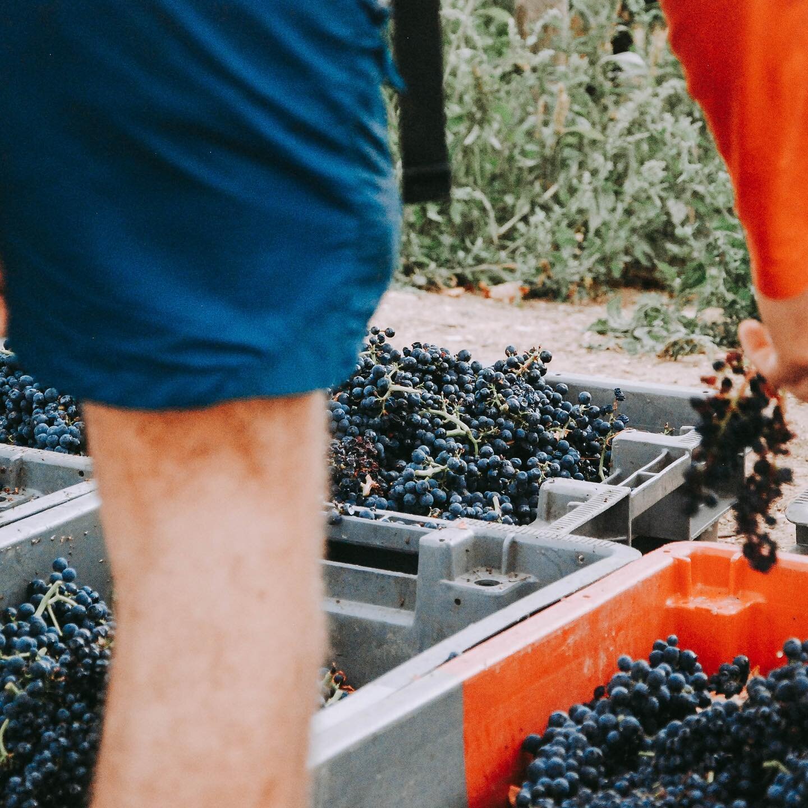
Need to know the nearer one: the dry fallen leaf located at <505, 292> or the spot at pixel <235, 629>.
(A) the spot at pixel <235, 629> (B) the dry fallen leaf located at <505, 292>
(A) the spot at pixel <235, 629>
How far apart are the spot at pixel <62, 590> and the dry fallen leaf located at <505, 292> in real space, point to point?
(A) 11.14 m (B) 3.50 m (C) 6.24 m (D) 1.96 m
(D) 1.96 m
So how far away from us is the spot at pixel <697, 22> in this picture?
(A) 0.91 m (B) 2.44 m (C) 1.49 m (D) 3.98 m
(C) 1.49 m
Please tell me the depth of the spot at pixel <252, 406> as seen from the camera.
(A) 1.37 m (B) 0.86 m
(A) 1.37 m
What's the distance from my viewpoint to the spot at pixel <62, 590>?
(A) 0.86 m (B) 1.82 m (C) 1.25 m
(B) 1.82 m
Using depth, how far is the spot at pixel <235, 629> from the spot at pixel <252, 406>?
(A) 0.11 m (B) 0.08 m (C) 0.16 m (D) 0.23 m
(C) 0.16 m
